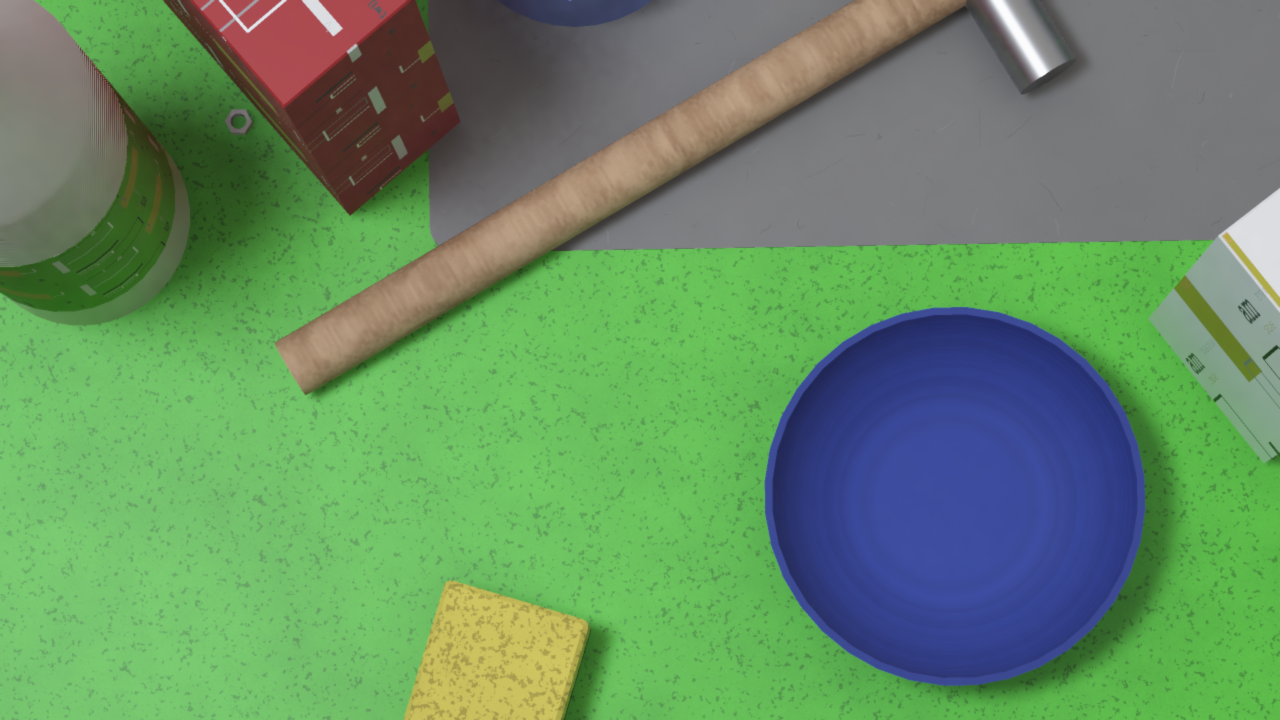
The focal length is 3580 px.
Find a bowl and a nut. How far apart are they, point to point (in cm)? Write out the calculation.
Bowl: pixel (954, 496), depth ≈ 143.5 cm
Nut: pixel (235, 114), depth ≈ 146.2 cm
Difference across the image ≈ 33.0 cm
Depth difference = 146.2 - 143.5 = 2.7 cm
Distance = √(difference across the image² + depth difference²) = √(33.0² + 2.7²) = 33.1 cm
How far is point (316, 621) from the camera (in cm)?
143.9
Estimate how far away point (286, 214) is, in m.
1.461
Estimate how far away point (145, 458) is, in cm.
144.9
